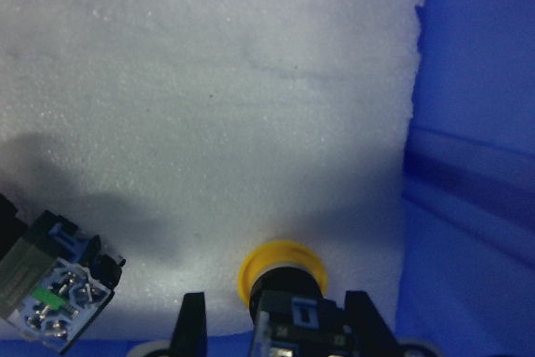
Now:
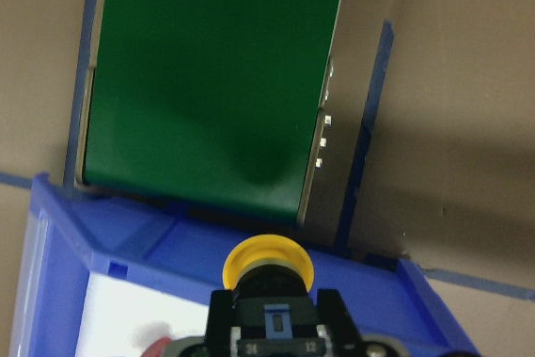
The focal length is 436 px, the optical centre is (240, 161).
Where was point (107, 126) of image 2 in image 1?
out of view
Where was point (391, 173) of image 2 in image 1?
out of view
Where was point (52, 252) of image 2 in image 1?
out of view
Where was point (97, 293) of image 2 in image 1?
out of view
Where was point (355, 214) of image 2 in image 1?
out of view
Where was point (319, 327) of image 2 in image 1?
on the gripper
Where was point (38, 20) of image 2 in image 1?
out of view
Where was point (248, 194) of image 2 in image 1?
out of view
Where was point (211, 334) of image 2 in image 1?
on the gripper
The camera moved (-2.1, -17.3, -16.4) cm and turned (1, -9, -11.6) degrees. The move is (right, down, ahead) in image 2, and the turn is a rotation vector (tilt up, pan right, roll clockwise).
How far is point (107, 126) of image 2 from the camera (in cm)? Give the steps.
Same point in image 1: out of view, so can't triangulate
Depth by eye ≈ 29.0 cm
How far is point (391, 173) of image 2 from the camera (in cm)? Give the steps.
Same point in image 1: out of view, so can't triangulate
Depth by eye ≈ 34.8 cm
